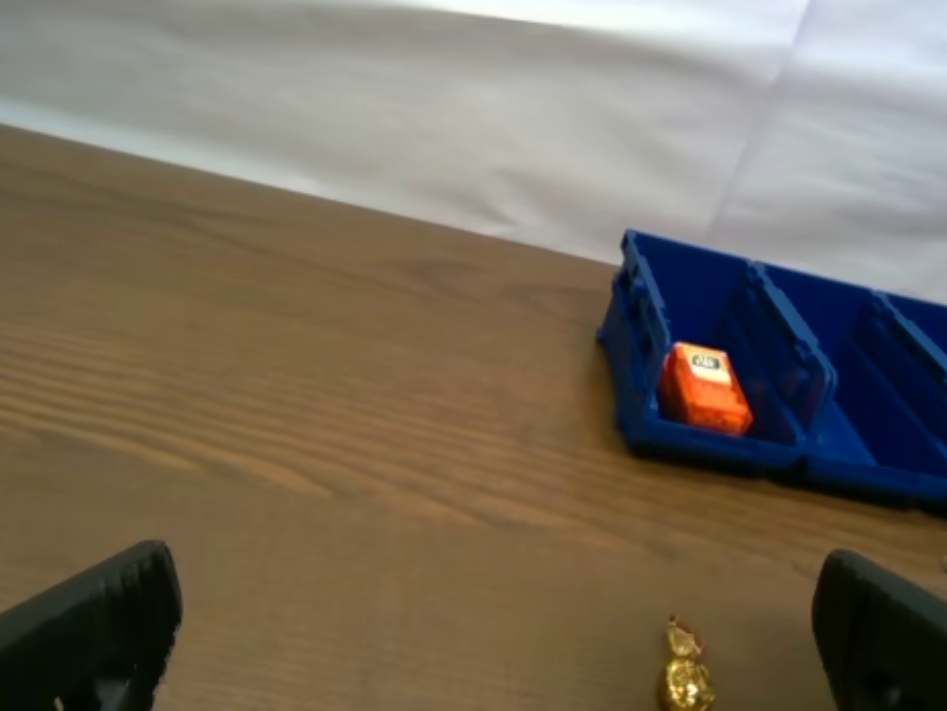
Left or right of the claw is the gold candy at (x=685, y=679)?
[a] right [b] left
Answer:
a
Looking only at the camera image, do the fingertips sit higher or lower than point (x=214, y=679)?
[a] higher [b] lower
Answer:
a
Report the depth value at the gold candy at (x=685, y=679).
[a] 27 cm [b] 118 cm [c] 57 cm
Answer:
a
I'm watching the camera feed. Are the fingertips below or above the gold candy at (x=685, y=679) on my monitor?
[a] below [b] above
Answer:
b
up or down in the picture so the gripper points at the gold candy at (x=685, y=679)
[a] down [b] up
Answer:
a
